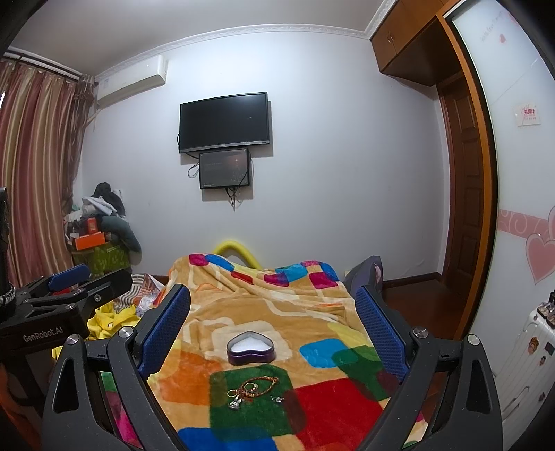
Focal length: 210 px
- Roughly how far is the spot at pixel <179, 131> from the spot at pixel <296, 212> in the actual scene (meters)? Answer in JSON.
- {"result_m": 1.16}
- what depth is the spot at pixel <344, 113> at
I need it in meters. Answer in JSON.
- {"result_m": 1.51}
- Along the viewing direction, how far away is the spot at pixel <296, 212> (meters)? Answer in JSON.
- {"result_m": 1.67}
